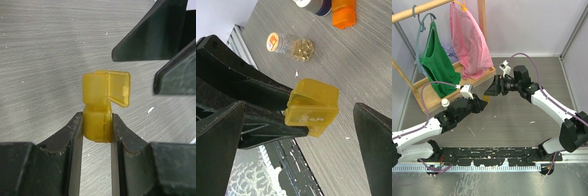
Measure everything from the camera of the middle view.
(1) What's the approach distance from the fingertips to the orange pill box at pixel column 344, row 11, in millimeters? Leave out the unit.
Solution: 257
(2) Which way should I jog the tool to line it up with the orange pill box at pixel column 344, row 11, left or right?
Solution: right
